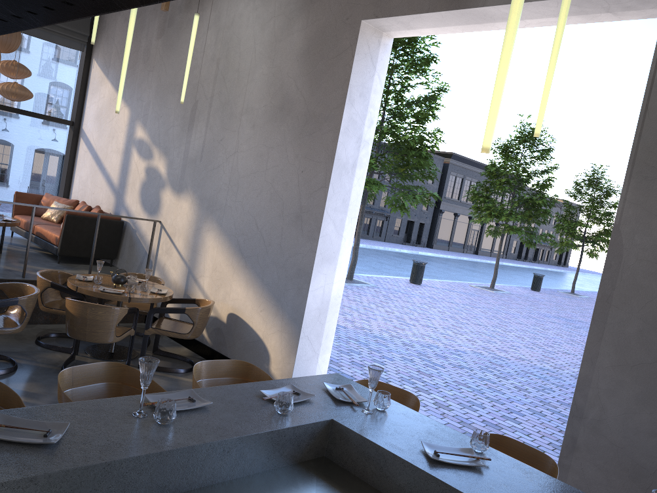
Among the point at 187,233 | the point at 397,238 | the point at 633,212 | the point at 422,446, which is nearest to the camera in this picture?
the point at 422,446

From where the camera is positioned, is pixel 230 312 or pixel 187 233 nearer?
pixel 230 312

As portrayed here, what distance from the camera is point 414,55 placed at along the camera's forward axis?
49.5ft

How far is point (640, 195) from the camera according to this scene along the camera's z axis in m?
3.70

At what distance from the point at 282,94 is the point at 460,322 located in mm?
8577

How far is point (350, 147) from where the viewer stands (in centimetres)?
574

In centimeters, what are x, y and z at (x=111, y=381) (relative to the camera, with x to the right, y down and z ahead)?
(-113, 70, 301)

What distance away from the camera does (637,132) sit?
374 centimetres

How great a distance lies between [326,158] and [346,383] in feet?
9.62

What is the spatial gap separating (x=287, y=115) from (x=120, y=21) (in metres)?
4.62

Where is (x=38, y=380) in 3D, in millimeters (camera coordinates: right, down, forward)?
(-2609, 1207, 5231)

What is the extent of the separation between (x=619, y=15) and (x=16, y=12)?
437 centimetres

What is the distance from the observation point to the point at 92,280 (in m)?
6.18

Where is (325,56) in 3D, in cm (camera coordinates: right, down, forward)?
(-3, -191, 582)

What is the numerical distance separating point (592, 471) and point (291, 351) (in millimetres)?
2948

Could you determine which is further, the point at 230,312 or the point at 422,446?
the point at 230,312

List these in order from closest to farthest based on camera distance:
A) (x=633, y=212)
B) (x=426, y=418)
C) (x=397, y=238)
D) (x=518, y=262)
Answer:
(x=426, y=418), (x=633, y=212), (x=397, y=238), (x=518, y=262)

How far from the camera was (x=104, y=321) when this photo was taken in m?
5.34

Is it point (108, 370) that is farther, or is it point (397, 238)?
point (397, 238)

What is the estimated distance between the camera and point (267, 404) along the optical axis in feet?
8.83

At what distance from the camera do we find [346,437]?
8.54 feet

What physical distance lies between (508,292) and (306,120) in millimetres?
18414

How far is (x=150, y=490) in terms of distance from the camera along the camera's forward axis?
2.05 meters
